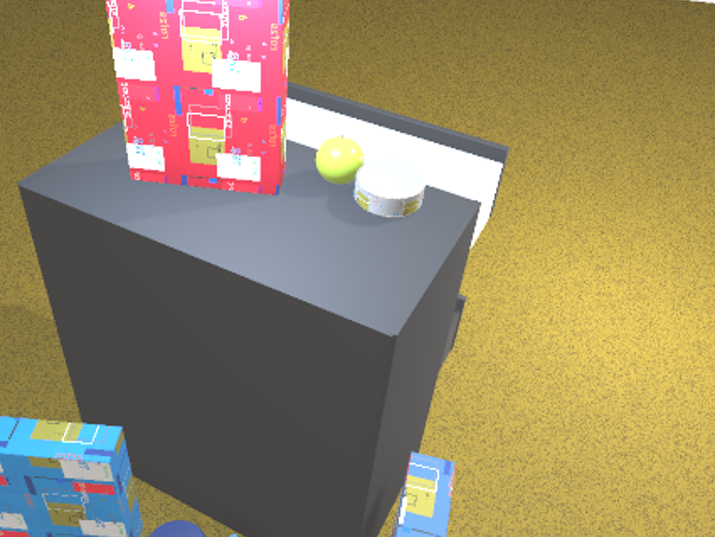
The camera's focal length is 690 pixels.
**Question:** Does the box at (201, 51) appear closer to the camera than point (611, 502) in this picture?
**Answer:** yes

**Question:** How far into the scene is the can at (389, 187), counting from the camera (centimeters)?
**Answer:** ~81.8 cm

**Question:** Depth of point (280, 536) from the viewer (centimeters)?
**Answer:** ~102.0 cm

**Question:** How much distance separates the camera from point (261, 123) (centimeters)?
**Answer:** ~78.4 cm

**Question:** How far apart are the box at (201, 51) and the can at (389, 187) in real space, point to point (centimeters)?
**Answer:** ~26.1 cm

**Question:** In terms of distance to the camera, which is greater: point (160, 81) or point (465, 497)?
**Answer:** point (465, 497)

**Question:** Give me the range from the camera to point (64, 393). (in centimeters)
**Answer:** ~125.2 cm

